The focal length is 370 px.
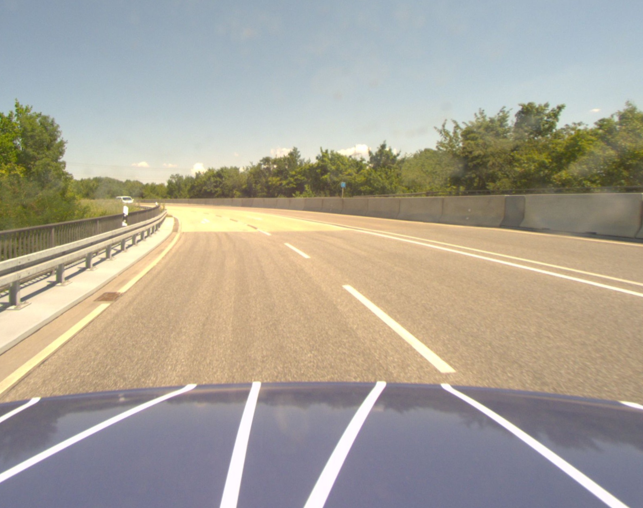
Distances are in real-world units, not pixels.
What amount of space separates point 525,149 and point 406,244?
15.4 m

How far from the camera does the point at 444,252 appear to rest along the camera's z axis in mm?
10421

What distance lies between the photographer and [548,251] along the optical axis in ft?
34.0

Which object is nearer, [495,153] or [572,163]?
[572,163]

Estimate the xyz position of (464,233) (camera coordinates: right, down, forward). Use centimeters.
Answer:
(497, -84, 1453)

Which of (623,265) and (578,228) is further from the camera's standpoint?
(578,228)

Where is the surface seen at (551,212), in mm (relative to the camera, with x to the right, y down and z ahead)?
(7010, -1430, 12990)

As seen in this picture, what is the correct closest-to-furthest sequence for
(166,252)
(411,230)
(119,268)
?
(119,268)
(166,252)
(411,230)

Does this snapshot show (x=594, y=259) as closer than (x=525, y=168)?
Yes

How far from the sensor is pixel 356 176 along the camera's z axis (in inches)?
1740

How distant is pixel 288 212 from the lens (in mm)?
32195

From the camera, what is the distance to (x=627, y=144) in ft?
53.5

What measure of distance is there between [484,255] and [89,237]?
32.0 ft

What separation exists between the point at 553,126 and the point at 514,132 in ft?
10.00

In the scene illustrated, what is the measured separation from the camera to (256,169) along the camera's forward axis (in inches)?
2553

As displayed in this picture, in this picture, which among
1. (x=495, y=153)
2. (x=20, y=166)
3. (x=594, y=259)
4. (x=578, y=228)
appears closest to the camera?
(x=594, y=259)

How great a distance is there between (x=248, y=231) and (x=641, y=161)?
15424mm

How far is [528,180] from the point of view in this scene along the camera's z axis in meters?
24.1

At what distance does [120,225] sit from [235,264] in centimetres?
358

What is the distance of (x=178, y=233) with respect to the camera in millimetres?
16714

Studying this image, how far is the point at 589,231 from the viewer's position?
1183 centimetres

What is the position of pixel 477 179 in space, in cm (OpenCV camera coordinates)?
(1071, -549, 2819)

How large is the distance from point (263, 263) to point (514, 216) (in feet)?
32.0
